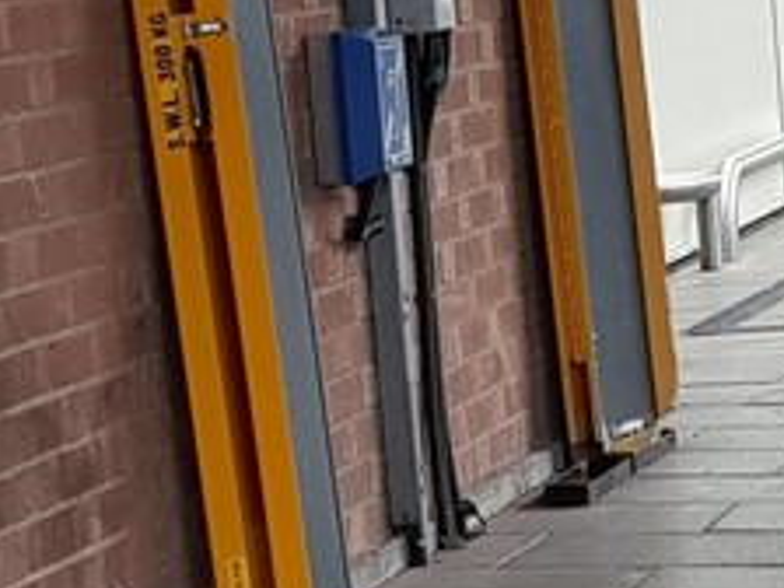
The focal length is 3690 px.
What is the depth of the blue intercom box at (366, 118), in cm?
717.2
